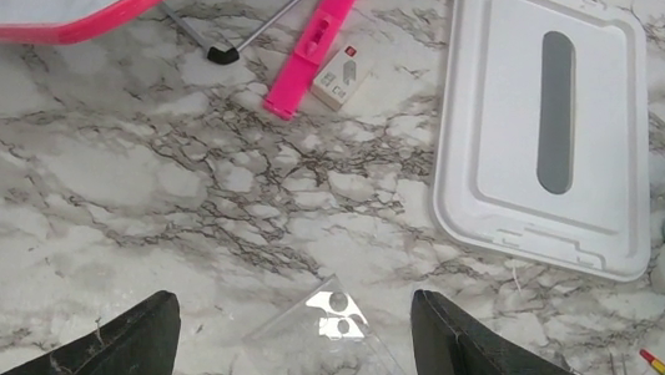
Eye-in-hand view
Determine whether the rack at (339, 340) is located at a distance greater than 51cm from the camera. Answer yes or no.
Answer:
No.
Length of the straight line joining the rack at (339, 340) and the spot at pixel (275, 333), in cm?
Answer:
The distance is about 4.9cm.
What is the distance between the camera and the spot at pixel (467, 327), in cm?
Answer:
Somewhere near 11.1cm.
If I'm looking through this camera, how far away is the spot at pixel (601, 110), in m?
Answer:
Roughly 0.520m from the viewpoint.
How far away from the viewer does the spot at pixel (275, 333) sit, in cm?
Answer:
Close to 38.6cm.
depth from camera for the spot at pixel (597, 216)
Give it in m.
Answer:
Its depth is about 0.478m.
